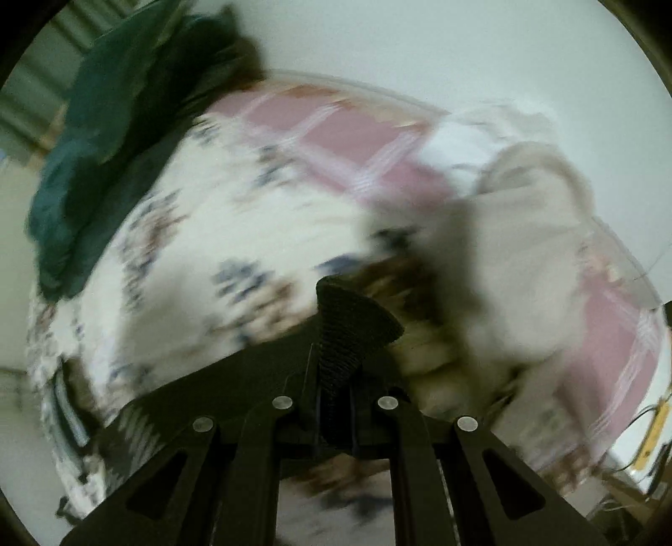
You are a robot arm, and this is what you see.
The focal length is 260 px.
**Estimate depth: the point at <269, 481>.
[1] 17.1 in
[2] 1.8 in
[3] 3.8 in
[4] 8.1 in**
[2] 1.8 in

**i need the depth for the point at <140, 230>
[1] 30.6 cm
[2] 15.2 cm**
[1] 30.6 cm

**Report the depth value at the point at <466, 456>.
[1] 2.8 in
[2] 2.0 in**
[2] 2.0 in

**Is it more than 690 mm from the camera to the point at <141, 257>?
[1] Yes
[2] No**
[2] No

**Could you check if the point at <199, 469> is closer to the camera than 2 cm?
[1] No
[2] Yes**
[1] No

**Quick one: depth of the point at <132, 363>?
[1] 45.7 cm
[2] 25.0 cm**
[2] 25.0 cm

